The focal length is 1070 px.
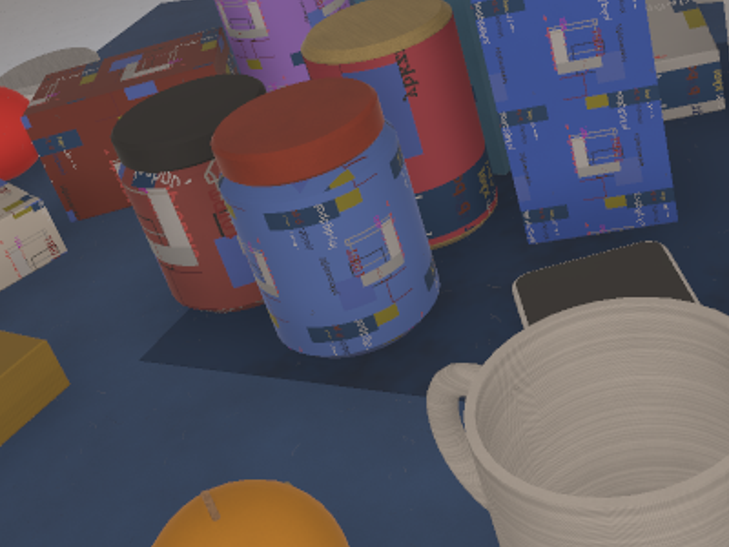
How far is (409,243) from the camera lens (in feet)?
1.492

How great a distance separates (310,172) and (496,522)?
7.35 inches

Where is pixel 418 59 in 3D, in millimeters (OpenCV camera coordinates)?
(24, -96, 475)

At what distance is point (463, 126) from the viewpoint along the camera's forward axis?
50.3cm

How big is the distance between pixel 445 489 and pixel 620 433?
0.278ft

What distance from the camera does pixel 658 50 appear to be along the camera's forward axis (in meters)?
0.565

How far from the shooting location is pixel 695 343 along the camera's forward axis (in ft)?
0.962

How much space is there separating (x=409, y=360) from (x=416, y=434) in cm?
4.8

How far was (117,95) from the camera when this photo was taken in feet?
2.078

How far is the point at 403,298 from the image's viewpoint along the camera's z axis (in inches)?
18.05

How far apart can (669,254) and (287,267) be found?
0.540 ft

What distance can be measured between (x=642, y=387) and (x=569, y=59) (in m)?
0.186

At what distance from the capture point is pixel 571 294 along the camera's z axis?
17.66 inches

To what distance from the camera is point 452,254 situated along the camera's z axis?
518 mm

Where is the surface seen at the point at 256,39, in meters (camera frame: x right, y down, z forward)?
(-0.067, -0.146, 0.666)

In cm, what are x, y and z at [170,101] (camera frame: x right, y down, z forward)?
(-9.4, -8.4, 52.4)

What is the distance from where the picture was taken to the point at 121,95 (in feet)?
2.078

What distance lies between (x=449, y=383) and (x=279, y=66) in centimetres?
40.1
